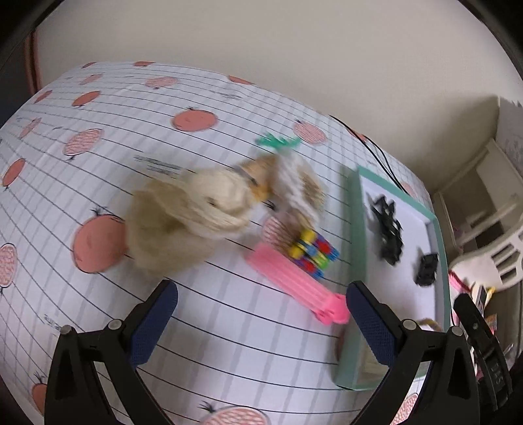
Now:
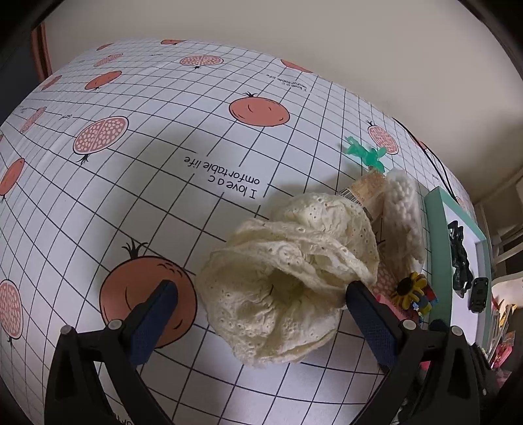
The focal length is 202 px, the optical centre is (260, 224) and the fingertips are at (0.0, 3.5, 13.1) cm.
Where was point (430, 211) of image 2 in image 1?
[351, 188]
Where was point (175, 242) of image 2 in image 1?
[122, 205]
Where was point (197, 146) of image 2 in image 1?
[145, 148]
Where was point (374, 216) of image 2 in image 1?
[263, 184]
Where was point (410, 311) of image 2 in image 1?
[304, 262]
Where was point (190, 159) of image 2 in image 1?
[139, 156]
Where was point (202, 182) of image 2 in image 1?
[143, 170]
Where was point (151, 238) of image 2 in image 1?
[108, 204]
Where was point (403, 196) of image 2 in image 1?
[284, 165]
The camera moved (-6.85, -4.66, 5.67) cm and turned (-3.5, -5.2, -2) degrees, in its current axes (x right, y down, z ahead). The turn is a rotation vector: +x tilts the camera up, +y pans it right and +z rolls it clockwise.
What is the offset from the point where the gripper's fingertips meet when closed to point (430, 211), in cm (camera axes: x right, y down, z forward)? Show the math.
Match in image 1: (351, 188)
Lens distortion: too large to triangulate
Estimated depth ≈ 19.9 cm
Right of the camera ≈ 22.8 cm
Down from the camera ≈ -1.8 cm
Offset = (right, down, depth) - fingertips = (22.8, -1.8, 19.9) - (0.0, 3.5, 13.1) = (22.8, -5.3, 6.8) cm
Would closing now pinch that exact spot? no
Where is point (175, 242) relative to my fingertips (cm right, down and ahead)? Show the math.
Match in image 1: (122, 205)
Lens distortion: too large to triangulate
Estimated depth ≈ 12.5 cm
Right of the camera ≈ -5.7 cm
Down from the camera ≈ 1.2 cm
Offset = (right, down, depth) - fingertips = (-5.7, 1.2, 12.5) - (0.0, 3.5, 13.1) = (-5.7, -2.3, -0.6) cm
Would closing now pinch that exact spot? no
